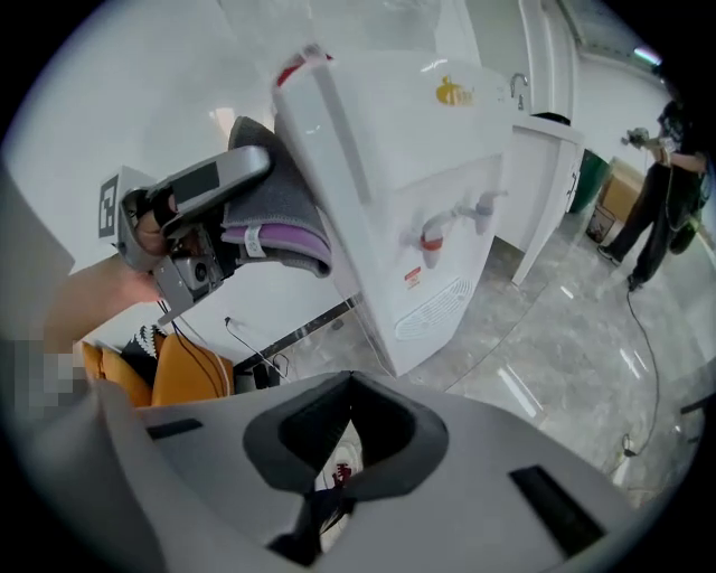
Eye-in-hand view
### The point at <432, 364> and the point at <375, 349>: distance, in cm?
27.0 cm

### Can you tell if the point at <460, 330> is closer to the camera than the point at <308, 255>? True or false?
false

### Please verify whether the lens is less than 200 cm from the point at <500, 287>. True or false?
true

### I'm trying to figure out if the point at <410, 260> or the point at <278, 363> is closer to the camera. Which?
the point at <410, 260>

### From the camera, how far is the point at <432, 364>, in cm?
61.8 cm

